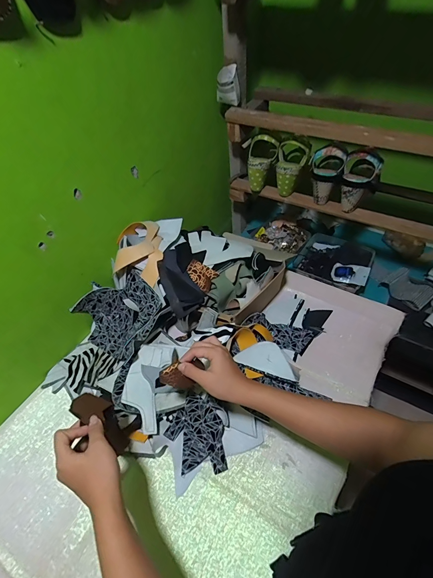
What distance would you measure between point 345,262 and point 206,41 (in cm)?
67.6

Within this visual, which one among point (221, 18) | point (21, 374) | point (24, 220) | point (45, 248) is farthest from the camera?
point (221, 18)

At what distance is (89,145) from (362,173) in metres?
0.728

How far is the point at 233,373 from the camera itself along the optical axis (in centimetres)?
44.7

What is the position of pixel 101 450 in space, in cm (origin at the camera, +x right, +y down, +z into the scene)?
(-14.4, 20.2, 37.9)

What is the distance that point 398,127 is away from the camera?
78.0 centimetres

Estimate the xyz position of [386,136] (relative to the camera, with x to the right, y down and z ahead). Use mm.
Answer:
(364, -327, 651)

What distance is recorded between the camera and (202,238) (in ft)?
2.423

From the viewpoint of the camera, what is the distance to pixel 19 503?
1.720 feet

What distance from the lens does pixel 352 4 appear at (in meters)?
0.773

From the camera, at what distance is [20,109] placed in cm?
43.9

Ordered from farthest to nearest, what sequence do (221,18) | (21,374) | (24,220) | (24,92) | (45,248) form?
(221,18) → (21,374) → (45,248) → (24,220) → (24,92)

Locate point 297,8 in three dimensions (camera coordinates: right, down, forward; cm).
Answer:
(22.4, -77.8, 84.0)

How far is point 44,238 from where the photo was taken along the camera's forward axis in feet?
1.784

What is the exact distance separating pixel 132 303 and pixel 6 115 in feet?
1.273

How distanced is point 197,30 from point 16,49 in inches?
17.16

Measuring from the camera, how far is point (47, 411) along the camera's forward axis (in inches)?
24.49

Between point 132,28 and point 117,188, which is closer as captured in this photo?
point 132,28

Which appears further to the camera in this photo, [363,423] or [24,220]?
[24,220]

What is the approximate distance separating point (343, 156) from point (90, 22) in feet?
1.903

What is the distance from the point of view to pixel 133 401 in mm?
557

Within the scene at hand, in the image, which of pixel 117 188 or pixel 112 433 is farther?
pixel 117 188

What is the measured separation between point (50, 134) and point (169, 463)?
23.49 inches
